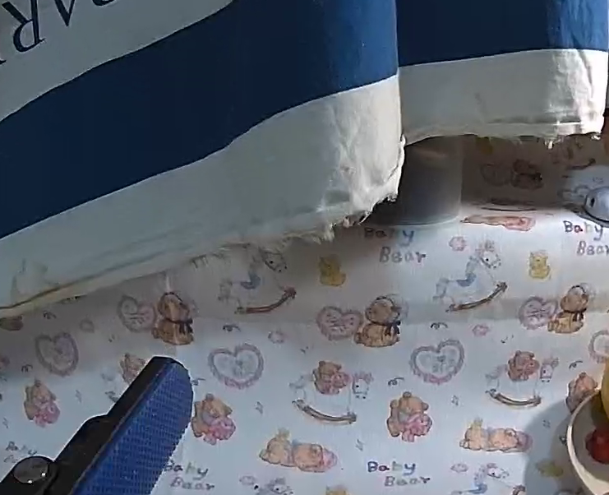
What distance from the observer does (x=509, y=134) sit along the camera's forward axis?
244 millimetres

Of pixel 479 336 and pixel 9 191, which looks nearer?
pixel 9 191

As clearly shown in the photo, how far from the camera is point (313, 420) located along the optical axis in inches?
12.76

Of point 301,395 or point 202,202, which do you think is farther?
point 301,395

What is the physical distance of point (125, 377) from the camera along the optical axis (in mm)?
324

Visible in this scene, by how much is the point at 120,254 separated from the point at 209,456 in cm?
15.0

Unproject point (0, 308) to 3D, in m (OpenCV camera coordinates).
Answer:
(-0.172, 0.036, 0.245)

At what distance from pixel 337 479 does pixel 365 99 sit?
8.82 inches

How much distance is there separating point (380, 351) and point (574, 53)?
21.4 cm

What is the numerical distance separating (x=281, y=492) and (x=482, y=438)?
138 millimetres

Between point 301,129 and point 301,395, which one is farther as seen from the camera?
point 301,395

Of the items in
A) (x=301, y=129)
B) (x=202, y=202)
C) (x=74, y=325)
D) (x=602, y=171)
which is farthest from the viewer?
(x=602, y=171)

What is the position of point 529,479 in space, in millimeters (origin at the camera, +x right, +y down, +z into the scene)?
(130, 145, 263)

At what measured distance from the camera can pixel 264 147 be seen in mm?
196

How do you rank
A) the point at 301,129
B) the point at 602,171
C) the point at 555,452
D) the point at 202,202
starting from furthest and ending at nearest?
the point at 602,171, the point at 555,452, the point at 202,202, the point at 301,129

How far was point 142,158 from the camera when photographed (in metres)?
0.237

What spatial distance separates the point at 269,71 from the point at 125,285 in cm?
18.4

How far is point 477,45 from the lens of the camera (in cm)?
24.2

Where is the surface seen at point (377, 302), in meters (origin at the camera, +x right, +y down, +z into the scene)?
(0.044, 0.034, 0.306)

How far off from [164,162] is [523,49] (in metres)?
0.188

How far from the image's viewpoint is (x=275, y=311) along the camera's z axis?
309 millimetres

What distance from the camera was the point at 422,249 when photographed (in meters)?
0.299

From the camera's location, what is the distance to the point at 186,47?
0.224m
